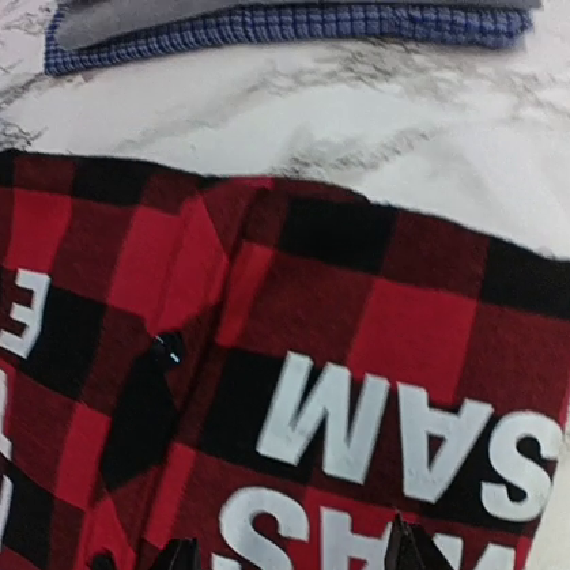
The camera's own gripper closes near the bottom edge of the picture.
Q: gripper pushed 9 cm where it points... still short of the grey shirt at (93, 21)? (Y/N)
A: Y
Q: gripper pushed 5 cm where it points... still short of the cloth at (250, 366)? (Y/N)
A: Y
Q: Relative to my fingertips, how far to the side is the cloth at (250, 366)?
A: 1.0 cm to the left
